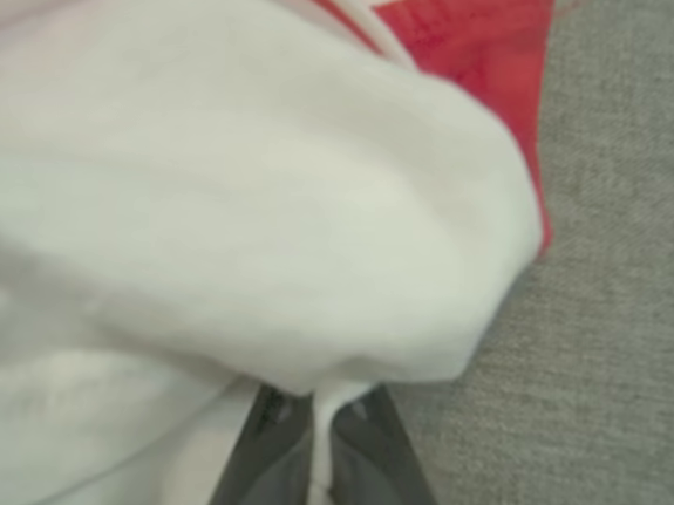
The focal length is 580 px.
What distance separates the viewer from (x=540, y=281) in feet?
0.344

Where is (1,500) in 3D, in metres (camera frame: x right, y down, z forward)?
(-0.050, 0.037, 0.080)

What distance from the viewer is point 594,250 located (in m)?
0.108

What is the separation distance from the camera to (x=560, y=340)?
101 millimetres

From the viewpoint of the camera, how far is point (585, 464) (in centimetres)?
9.3

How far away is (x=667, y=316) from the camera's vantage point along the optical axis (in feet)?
0.340

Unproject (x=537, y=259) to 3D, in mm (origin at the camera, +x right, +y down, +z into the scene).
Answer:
(36, 1, 107)

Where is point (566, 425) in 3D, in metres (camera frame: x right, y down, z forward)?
(0.038, 0.029, 0.095)

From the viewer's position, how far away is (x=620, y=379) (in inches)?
3.89

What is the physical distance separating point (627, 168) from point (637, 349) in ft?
0.119

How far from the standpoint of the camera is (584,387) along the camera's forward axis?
9.8 cm

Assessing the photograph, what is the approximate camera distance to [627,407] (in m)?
0.097

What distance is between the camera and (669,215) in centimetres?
11.2
